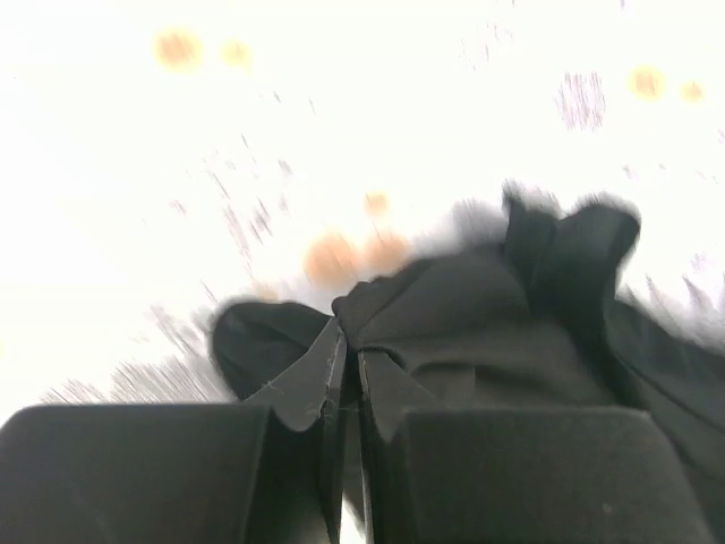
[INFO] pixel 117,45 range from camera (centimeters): 30.1
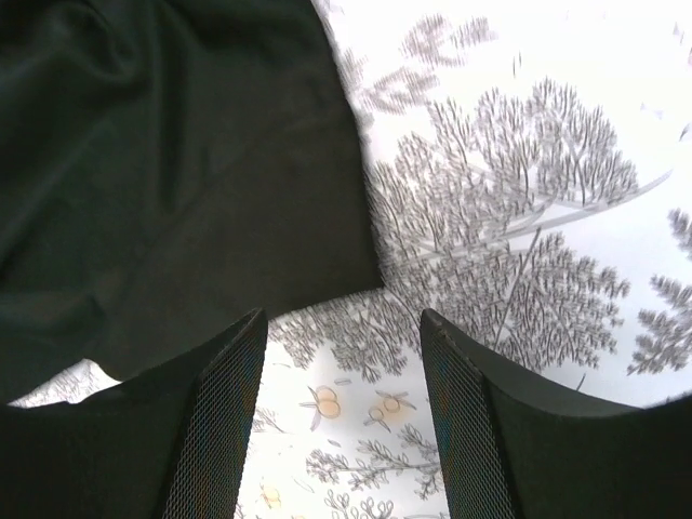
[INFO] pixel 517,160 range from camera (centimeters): 14.1
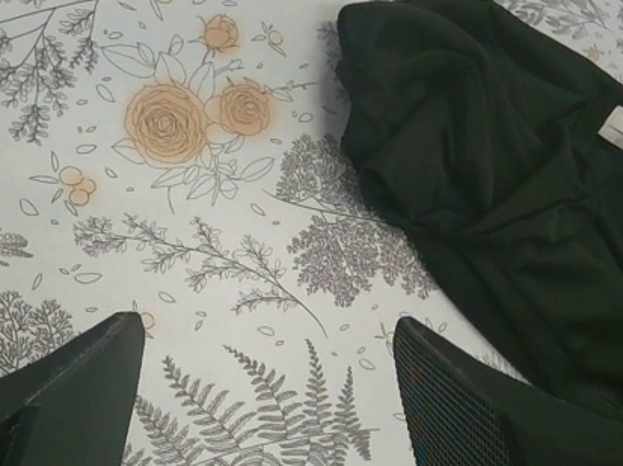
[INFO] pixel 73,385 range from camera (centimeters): 9.7
